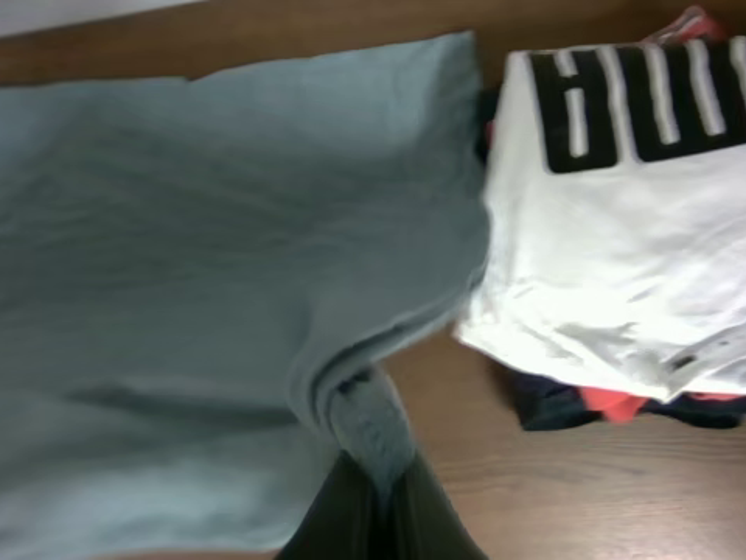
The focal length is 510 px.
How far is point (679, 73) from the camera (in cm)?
32.8
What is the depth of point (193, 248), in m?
0.40
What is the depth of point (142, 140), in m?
0.41
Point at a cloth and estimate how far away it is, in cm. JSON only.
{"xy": [683, 199], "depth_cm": 32.3}
